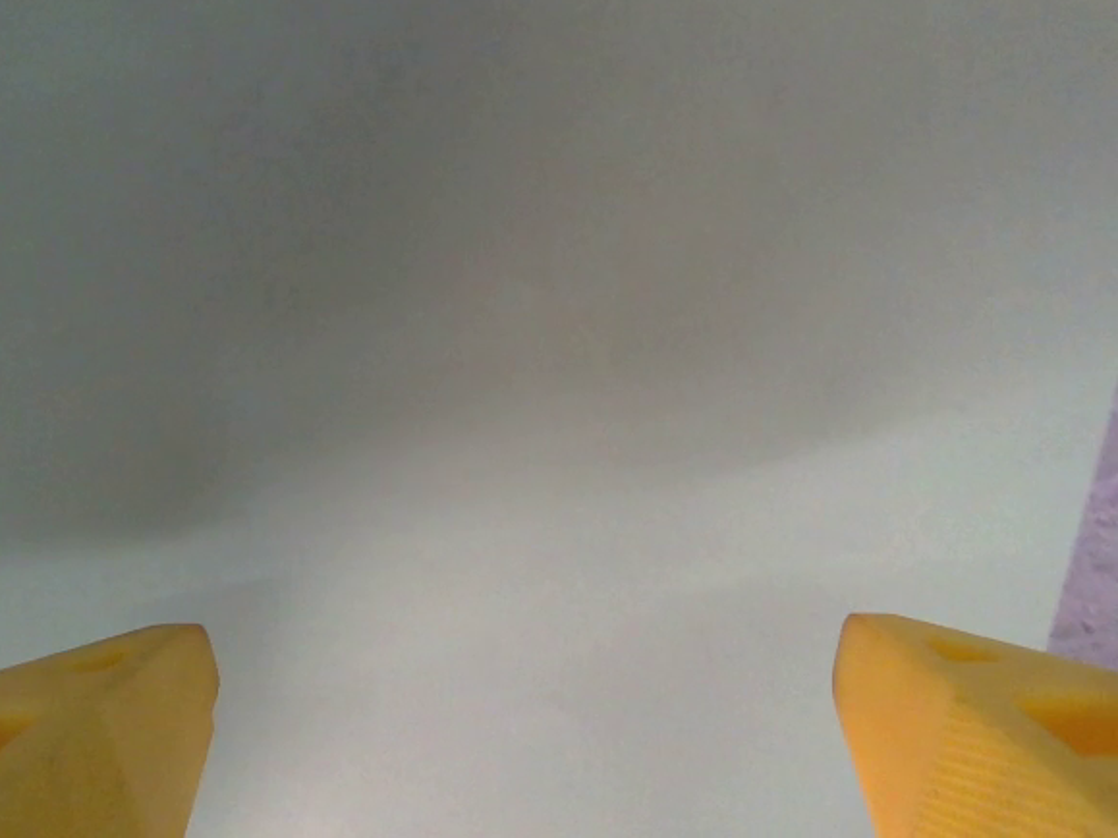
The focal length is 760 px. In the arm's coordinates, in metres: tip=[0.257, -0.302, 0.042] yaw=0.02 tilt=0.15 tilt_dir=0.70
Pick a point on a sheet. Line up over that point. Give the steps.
Sheet: at (501, 298)
Where the gripper would land: (501, 548)
Error right in the picture ≈ 0.001 m
Error up in the picture ≈ 0.039 m
Picture right, in the arm's axes = (cos(yaw), sin(yaw)) = (cos(0.02), sin(0.02)) = (1.000, 0.020)
Picture up, in the arm's axes = (-sin(yaw), cos(yaw)) = (-0.020, 1.000)
Move = error right × picture right + error up × picture up = 0.001 × (1.000, 0.020) + 0.039 × (-0.020, 1.000) = (0.000, 0.039) m
Target = tip + move = (0.257, -0.302) + (0.000, 0.039) = (0.257, -0.263) m
Length of the move = √(0.000² + 0.039²) = 0.039 m
Lined up already (within 0.02 m)? 0.039 ≥ 0.02, so no
